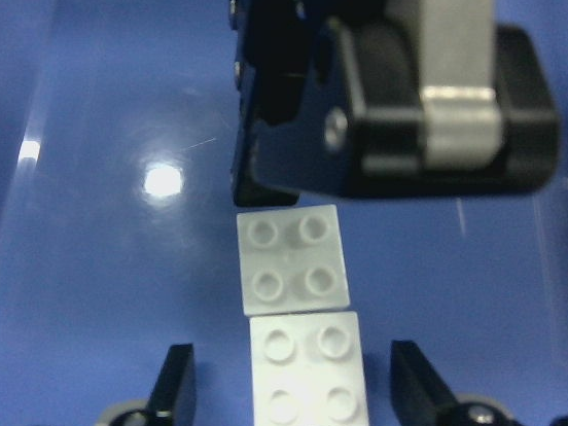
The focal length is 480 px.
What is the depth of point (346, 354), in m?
0.137
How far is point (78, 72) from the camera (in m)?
0.197
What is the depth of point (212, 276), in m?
0.166
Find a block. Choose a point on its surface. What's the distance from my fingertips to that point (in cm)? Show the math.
Where the fingertips would meet: pixel (291, 365), depth ≈ 16.0 cm
Block: pixel (308, 367), depth ≈ 13.6 cm
Ahead = object depth - fingertip depth = 13.6 - 16.0 = -2.4 cm
Right of the fingertips ≈ 0.3 cm
Down from the fingertips ≈ -0.8 cm
Distance = √(ahead² + right² + down²) = √((-2.4)² + 0.3² + (-0.8)²) = 2.5 cm
